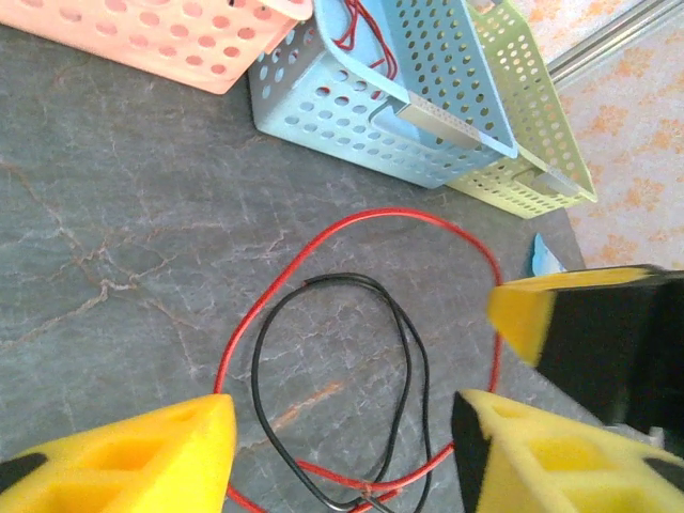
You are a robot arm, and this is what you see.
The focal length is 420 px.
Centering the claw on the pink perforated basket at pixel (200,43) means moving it 2.9 inches to the left and 3.1 inches up.
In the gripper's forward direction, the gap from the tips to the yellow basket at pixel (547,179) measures 12.8 inches.
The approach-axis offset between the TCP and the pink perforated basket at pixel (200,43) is 6.8 inches.
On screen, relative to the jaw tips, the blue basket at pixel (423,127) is higher.
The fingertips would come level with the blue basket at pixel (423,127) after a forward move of 8.3 inches.
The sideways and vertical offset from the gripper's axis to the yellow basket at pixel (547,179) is 7.7 inches to the right and 1.3 inches down.
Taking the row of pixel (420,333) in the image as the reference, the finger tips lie below it.
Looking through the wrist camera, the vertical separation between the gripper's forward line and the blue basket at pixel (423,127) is 1.2 inches up.
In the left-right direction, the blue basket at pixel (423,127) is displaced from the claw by 2.0 inches to the right.
